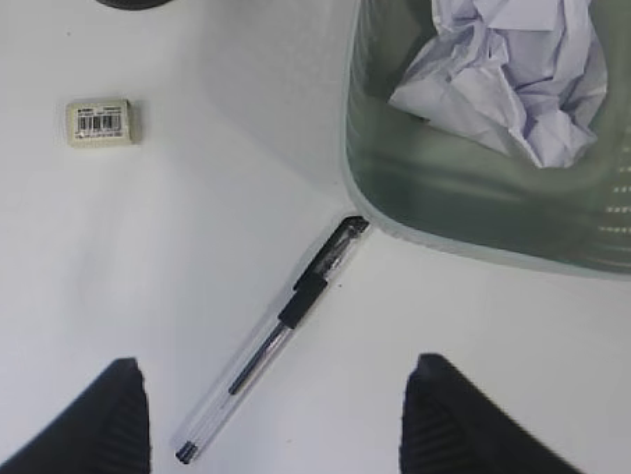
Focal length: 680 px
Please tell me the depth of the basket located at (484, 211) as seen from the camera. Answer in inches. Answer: ~14.0 in
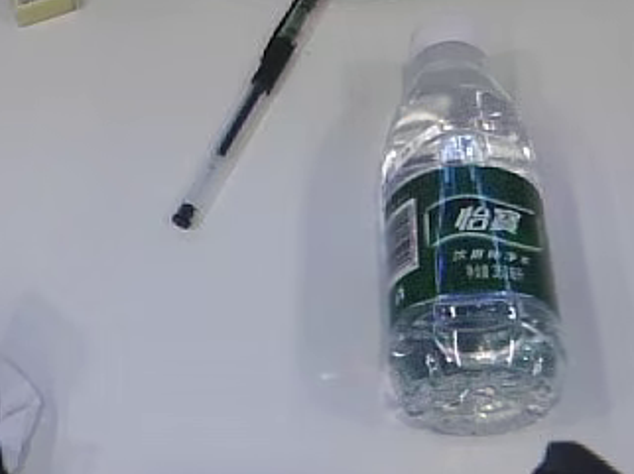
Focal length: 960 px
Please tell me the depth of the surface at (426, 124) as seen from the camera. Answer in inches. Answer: ~14.8 in
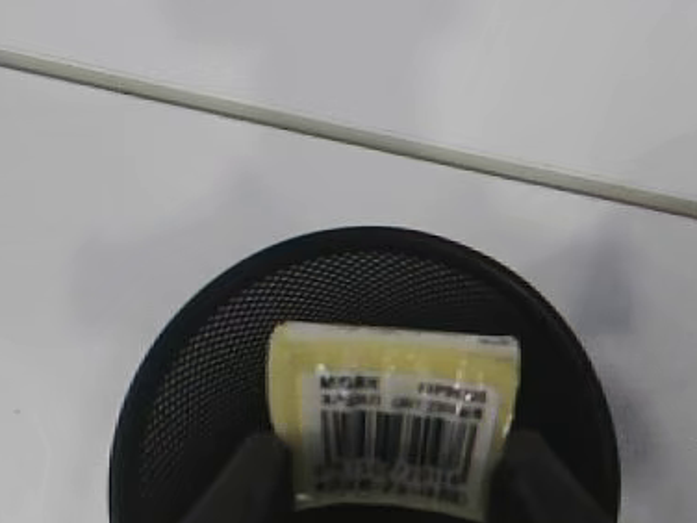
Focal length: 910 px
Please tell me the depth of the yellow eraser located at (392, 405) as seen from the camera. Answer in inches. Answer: ~4.3 in
